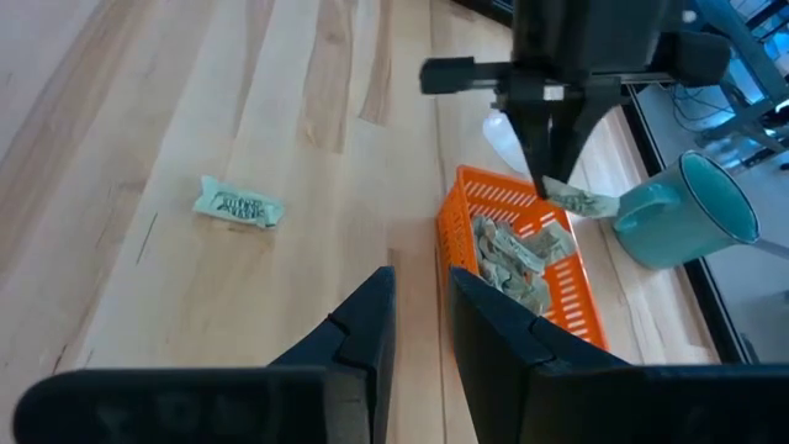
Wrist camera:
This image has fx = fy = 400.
gripper aperture needed for the flatter packet located at (226, 202) (m)? Roughly is fine. 0.02
What's the biggest dimension of the flatter packet located at (226, 202) (m)? Roughly is fine. 0.05
